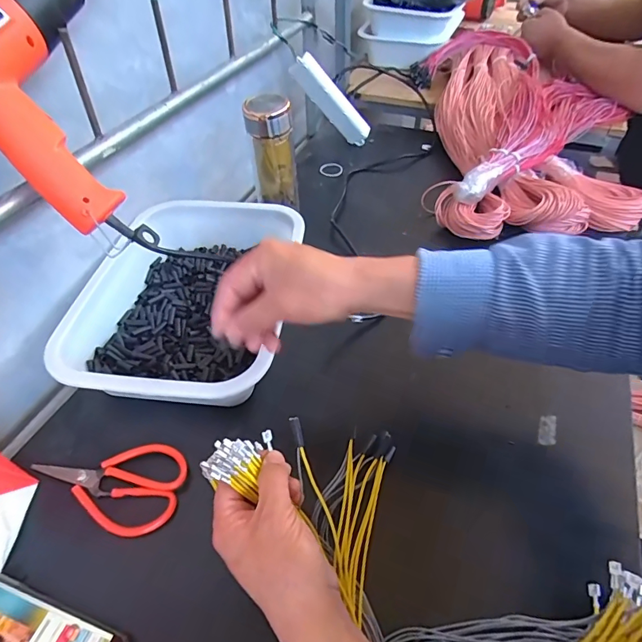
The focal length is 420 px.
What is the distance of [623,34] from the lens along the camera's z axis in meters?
1.121

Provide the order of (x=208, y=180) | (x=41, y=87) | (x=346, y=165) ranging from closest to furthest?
(x=41, y=87) → (x=208, y=180) → (x=346, y=165)

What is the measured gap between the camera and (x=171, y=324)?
1.792ft

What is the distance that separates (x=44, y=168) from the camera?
1.212 ft

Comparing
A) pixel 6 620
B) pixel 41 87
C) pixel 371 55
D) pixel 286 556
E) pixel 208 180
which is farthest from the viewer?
pixel 371 55

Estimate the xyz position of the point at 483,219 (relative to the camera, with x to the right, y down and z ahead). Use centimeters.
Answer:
(24.4, -15.3, 63.7)

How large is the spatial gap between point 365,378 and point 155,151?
1.441ft

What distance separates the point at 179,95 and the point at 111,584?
538mm

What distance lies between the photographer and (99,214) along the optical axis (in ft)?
1.276

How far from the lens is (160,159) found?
2.046 ft

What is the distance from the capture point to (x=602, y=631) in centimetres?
30.7

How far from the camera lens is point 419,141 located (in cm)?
88.5

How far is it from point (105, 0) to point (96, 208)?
287mm

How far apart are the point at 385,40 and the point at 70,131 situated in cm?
80.7

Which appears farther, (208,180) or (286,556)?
(208,180)

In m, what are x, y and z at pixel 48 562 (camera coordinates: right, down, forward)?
(-0.240, 0.212, 0.373)

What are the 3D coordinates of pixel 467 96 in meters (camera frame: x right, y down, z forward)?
(0.294, -0.452, 0.854)

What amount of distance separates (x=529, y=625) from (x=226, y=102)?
79.4cm

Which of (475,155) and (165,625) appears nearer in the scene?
(165,625)

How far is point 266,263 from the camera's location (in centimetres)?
34.0

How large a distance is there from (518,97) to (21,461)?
3.135 ft

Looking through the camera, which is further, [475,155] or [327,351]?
[475,155]

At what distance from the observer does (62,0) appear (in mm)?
386
